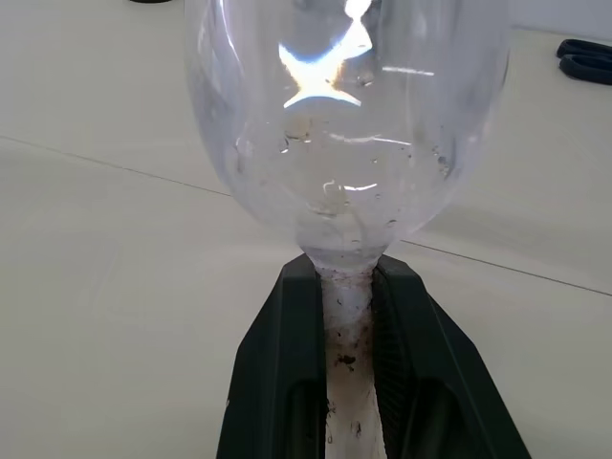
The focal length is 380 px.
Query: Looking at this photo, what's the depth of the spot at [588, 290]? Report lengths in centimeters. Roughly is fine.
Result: 19
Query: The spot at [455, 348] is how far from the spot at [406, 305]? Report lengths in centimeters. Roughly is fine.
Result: 1
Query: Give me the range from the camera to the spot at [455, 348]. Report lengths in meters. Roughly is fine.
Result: 0.06
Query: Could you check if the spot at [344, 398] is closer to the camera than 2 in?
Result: No
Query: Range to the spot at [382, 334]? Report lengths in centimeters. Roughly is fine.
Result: 7
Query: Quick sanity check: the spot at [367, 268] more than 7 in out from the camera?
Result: No
